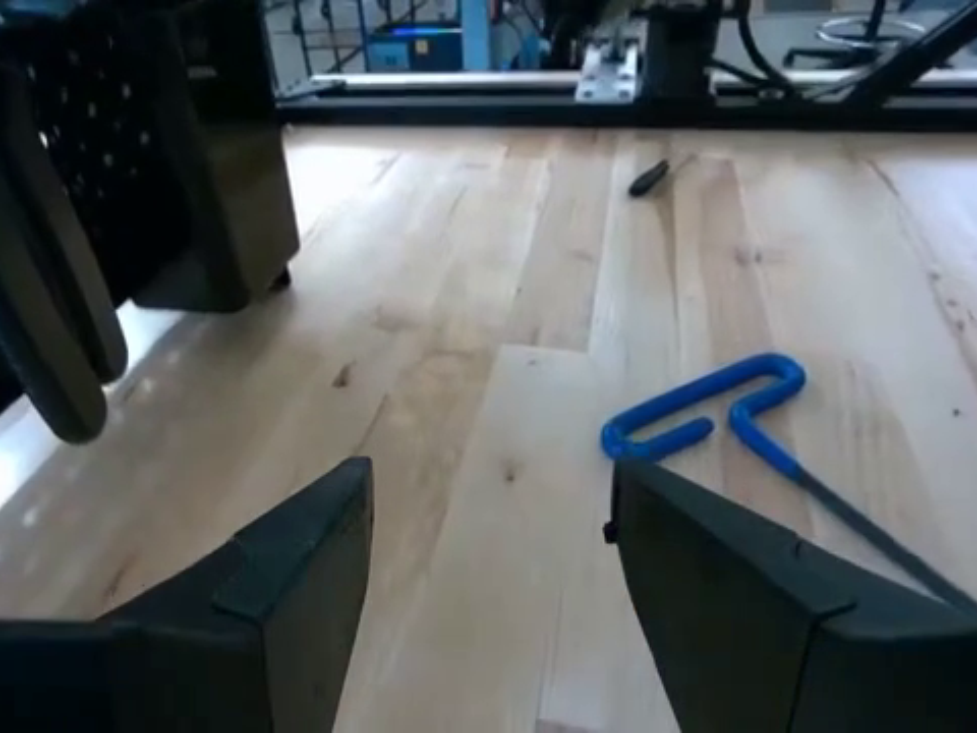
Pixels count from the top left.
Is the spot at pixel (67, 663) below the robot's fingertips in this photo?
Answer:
yes
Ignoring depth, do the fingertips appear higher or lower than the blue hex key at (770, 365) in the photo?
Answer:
lower
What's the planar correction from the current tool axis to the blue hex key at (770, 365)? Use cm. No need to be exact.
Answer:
right: 14 / down: 4
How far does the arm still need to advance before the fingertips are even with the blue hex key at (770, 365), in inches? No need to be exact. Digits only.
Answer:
7
